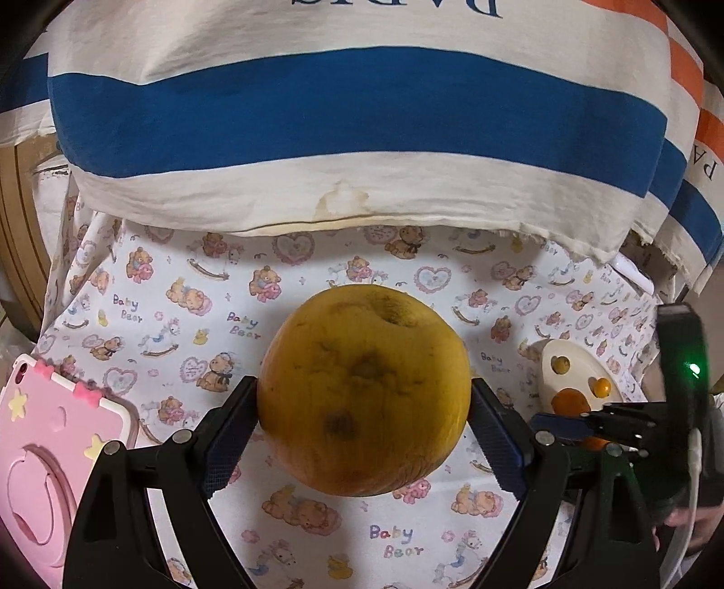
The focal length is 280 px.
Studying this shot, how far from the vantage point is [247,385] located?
101 millimetres

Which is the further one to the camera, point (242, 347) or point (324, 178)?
point (242, 347)

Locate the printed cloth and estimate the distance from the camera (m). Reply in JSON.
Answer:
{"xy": [190, 317], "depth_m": 0.229}

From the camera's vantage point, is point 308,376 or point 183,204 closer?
point 308,376

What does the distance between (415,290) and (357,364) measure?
0.626 ft

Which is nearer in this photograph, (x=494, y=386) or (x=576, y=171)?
(x=576, y=171)

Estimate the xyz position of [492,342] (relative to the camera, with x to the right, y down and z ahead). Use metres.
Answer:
(0.155, 0.046, 0.296)

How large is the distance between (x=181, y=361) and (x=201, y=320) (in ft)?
0.153

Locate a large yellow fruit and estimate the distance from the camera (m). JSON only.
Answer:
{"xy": [364, 389], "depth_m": 0.084}

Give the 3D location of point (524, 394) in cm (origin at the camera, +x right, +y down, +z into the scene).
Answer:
(18.0, 10.0, 25.4)

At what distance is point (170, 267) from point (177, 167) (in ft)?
0.449

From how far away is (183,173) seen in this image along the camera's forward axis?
0.369ft

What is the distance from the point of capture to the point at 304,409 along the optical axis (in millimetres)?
84

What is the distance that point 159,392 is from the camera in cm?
17.1

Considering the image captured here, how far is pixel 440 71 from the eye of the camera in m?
0.106

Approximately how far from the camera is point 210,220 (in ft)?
0.430

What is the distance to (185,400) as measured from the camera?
0.172m

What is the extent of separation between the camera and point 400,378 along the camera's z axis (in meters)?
0.086

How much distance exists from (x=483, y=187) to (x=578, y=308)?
0.276 m
